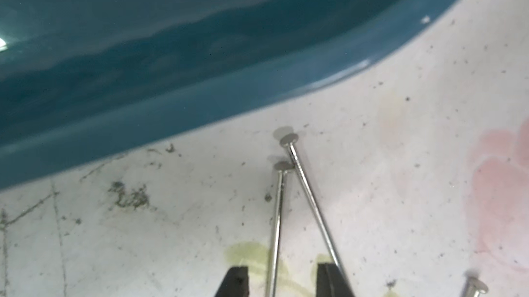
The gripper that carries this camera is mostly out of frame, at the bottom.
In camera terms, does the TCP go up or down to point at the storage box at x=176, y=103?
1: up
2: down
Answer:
1
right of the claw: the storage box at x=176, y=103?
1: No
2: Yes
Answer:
1
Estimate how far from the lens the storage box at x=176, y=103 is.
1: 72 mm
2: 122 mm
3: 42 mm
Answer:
3
